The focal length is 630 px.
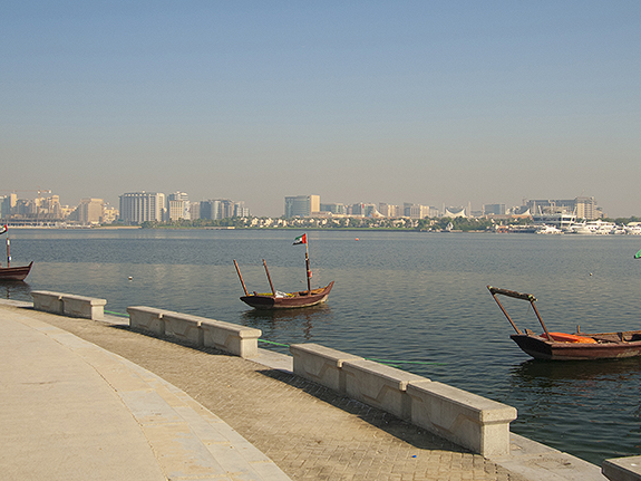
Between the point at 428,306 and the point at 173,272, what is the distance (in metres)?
36.8

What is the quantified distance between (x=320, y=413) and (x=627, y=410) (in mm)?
11522

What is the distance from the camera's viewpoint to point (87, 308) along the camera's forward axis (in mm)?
23386

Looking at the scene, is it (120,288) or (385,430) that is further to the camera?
(120,288)

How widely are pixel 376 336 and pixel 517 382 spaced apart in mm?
9400

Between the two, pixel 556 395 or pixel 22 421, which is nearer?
pixel 22 421

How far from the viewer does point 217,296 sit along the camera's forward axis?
47.6 meters

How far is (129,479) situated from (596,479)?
6130 mm

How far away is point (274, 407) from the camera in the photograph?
1170 centimetres

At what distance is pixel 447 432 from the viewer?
9.96 m

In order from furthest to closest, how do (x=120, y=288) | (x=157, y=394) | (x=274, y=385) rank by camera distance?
(x=120, y=288) → (x=274, y=385) → (x=157, y=394)

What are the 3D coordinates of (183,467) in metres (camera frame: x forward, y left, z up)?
(7.56, 1.65, -2.72)

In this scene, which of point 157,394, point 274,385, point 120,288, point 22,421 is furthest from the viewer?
point 120,288

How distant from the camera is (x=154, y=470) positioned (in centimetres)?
733

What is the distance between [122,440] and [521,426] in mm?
11084

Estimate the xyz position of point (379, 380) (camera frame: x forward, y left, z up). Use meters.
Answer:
(11.53, -1.08, -2.54)

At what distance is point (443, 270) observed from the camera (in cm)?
7276

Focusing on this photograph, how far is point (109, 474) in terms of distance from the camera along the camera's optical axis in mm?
7078

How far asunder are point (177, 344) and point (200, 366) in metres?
3.40

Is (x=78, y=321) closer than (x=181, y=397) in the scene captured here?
No

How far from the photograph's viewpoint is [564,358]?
79.7 feet

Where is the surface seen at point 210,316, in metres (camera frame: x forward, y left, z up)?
(37.91, 6.64, -4.57)

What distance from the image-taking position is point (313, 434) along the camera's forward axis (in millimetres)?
10179
